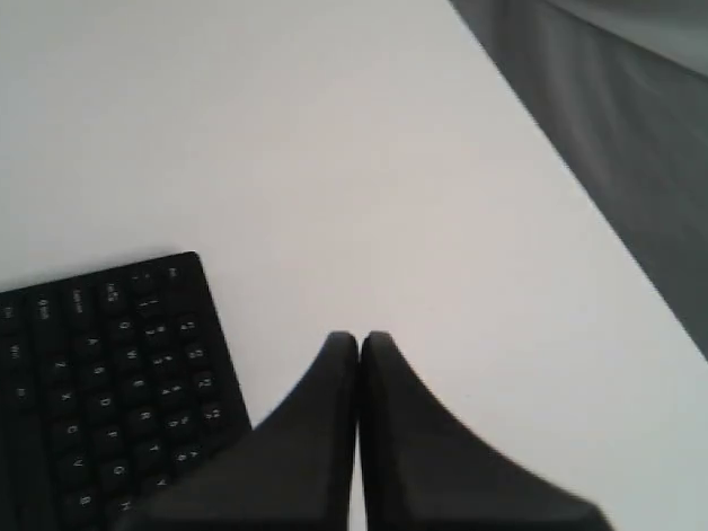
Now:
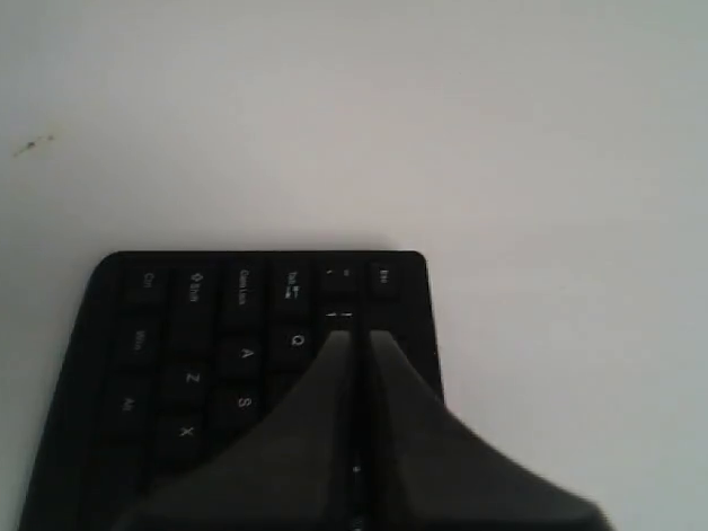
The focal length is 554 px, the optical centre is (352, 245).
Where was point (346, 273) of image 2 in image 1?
[147, 276]
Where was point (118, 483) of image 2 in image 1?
[29, 435]
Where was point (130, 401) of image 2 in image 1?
[22, 390]
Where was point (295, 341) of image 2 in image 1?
[123, 325]
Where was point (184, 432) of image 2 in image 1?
[63, 396]
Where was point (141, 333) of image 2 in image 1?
[15, 347]
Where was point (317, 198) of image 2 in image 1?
[115, 229]
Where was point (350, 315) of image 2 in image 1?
[156, 301]
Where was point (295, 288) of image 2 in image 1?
[115, 293]
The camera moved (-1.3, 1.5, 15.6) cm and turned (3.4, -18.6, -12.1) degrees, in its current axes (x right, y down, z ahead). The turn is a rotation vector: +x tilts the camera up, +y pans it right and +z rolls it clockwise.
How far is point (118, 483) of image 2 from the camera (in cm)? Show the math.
Same point in image 1: (29, 435)
Lens distortion: small
With the camera's turn undone = (29, 435) rotated by (-3.4, 18.6, 12.1) degrees = (203, 399)
Disparity in x = 203 − 118 = 85 px
Pixels from centre = 203 − 352 = -149 px
Depth = (focal length × move right − pixels from centre × move ahead) / disparity = (554 × (-1.3) − (-149) × 15.6) / 85 = (-720.2 − (-2324.4)) / 85 = 1604.2 / 85 = 18.9 cm
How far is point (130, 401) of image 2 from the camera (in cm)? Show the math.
Same point in image 1: (22, 390)
Lens distortion: small
With the camera's turn undone = (22, 390) rotated by (-3.4, 18.6, 12.1) degrees = (206, 358)
Disparity in x = 206 − 130 = 76 px
Pixels from centre = 206 − 352 = -146 px
Depth = (focal length × move right − pixels from centre × move ahead) / disparity = (554 × (-1.3) − (-146) × 15.6) / 76 = (-720.2 − (-2277.6)) / 76 = 1557.4 / 76 = 20.5 cm
